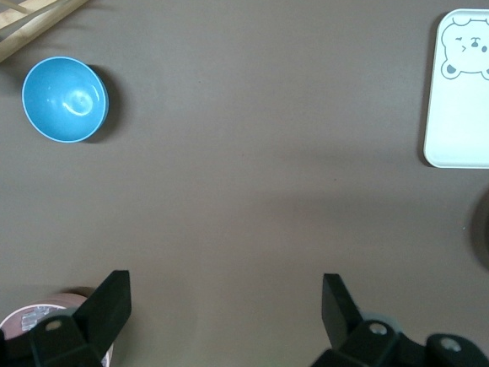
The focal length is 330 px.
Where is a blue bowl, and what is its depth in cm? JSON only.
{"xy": [63, 94], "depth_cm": 55.2}
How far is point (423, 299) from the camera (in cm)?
63.2
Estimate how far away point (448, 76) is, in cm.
56.1
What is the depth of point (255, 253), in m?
0.615
